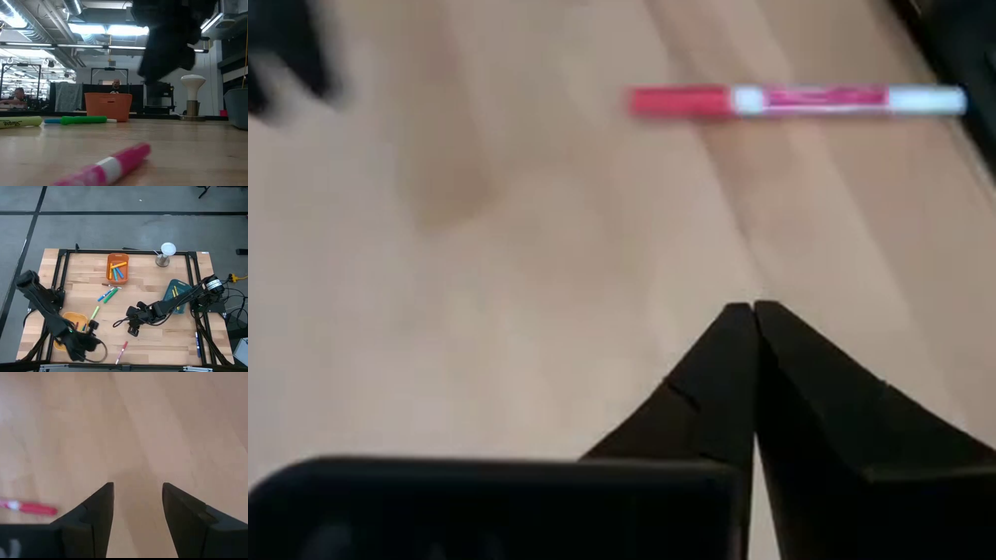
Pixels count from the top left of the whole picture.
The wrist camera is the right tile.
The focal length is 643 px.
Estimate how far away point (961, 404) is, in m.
0.220
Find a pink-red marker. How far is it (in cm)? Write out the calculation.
Pixel: (797, 104)
Endpoints: (628, 101), (967, 101)
Size in pixels = 967 − 628 = 339 px
Actual size ≈ 14.1 cm
Depth = focal length × actual size ÷ size in pixels = 643 × 14.1 ÷ 339 = 26.7 cm
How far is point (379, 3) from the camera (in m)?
0.346
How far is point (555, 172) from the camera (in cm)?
29.0
